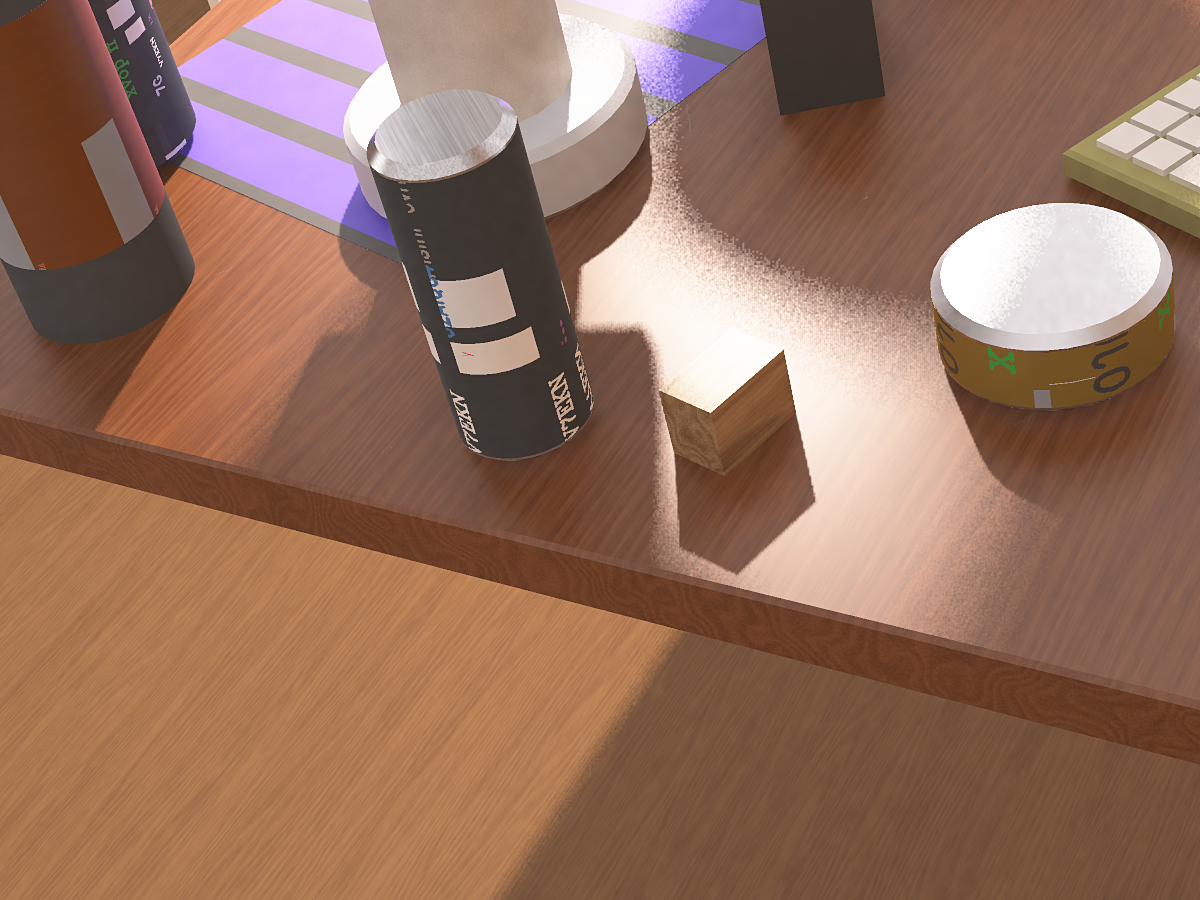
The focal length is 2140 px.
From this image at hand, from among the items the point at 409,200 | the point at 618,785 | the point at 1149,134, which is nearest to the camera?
the point at 409,200

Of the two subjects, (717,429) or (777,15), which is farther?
(777,15)

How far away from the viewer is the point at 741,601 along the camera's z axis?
726 millimetres

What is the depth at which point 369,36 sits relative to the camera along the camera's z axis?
3.527 ft

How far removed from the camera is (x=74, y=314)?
910 mm

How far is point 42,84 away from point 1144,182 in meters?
0.43

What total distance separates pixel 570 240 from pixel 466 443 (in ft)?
0.45

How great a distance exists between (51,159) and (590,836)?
0.84 metres

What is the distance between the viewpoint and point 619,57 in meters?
0.94

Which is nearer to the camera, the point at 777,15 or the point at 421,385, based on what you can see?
the point at 421,385

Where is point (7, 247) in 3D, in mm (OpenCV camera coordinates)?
(-247, -85, 896)

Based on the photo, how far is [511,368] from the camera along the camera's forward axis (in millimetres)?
767

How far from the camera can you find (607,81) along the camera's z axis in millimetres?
924

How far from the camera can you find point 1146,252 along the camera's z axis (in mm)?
759

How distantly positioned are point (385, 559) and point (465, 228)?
114.7 centimetres

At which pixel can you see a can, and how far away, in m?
(1054,306), 0.747 m

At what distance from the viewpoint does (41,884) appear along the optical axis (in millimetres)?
1651

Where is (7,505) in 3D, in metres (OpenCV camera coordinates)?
(-0.559, 0.052, 2.024)
